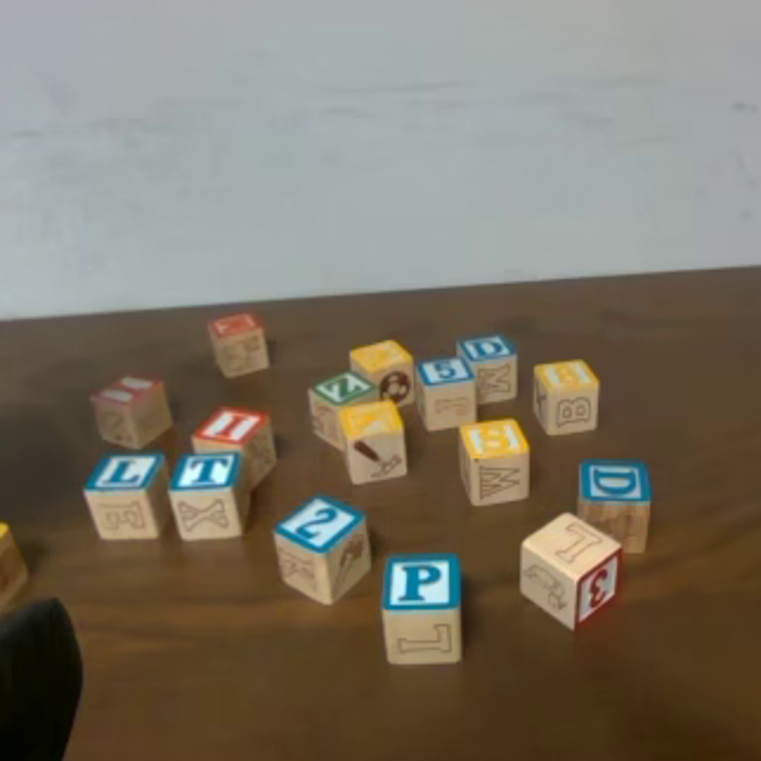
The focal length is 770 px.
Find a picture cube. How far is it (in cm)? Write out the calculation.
Location: (320, 535)
Opposite edges: (285, 580), (363, 515)
Size in the image = √((363 − 285)² + (580 − 515)²) = 102 px
Real size ≈ 4.6 cm
Distance = focal length × real size ÷ size in the image = 770 × 4.6 ÷ 102 = 34.7 cm
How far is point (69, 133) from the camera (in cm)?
54.0
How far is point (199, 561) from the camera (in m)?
0.36
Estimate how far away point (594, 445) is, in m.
0.43
